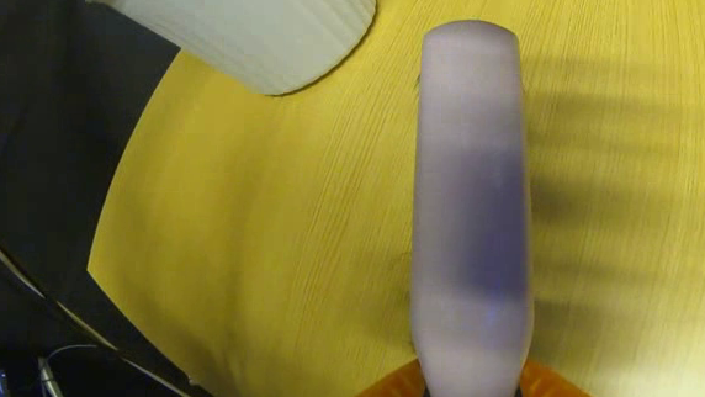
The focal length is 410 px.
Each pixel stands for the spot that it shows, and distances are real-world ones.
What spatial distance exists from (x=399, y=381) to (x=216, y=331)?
0.784 ft

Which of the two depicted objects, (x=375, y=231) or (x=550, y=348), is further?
(x=375, y=231)

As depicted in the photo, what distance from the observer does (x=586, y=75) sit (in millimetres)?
196

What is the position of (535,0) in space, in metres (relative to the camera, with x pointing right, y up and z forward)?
(0.120, 0.166, 0.228)

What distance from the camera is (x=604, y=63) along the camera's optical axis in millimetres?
192

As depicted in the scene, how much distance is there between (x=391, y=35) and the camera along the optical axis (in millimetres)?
282

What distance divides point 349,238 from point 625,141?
0.586ft

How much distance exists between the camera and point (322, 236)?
0.259 meters

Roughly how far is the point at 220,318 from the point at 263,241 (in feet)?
0.290

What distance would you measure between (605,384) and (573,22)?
0.257 meters

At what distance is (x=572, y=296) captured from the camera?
170mm

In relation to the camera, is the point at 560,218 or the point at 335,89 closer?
the point at 560,218

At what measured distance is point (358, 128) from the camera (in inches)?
10.64

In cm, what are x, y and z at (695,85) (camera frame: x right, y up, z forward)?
(19.2, 8.1, 15.5)

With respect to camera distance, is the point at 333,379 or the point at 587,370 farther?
the point at 333,379

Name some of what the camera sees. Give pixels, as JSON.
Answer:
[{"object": "small broom", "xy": [471, 202]}]

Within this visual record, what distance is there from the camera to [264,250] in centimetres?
28.4

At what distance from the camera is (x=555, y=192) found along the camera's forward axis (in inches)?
7.41
